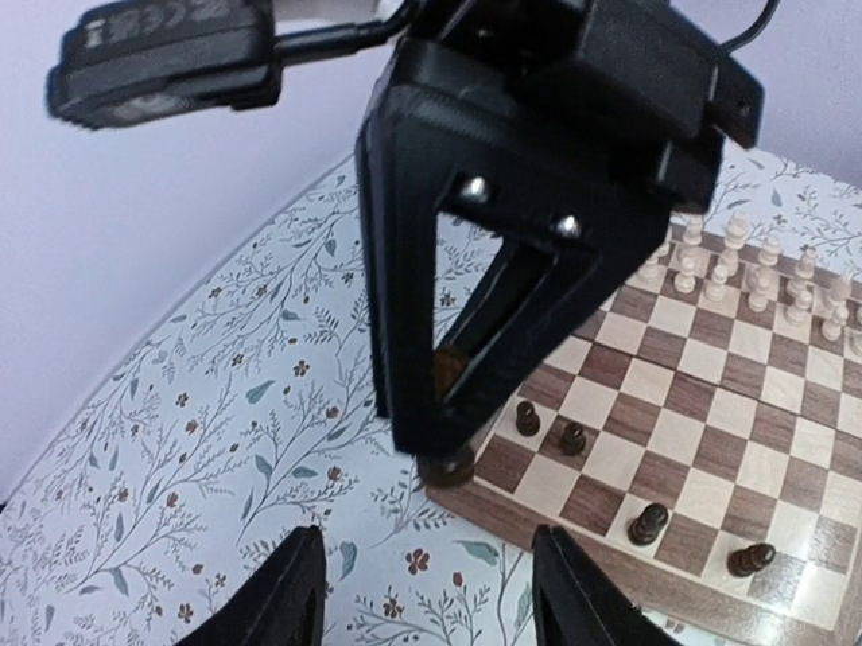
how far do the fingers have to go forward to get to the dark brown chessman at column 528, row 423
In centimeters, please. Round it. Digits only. 15
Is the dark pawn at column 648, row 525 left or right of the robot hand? right
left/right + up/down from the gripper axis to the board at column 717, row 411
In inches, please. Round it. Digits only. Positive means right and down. (+7, +3)
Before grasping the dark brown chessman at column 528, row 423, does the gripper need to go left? No.
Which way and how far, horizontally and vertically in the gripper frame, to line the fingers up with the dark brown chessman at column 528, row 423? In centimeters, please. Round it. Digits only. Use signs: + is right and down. (+6, +9)
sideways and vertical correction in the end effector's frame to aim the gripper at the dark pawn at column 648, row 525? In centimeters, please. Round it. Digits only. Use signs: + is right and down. (+10, +8)
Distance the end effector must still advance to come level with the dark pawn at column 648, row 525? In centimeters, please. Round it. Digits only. 6
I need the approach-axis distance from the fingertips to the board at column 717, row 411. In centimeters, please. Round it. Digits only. 13
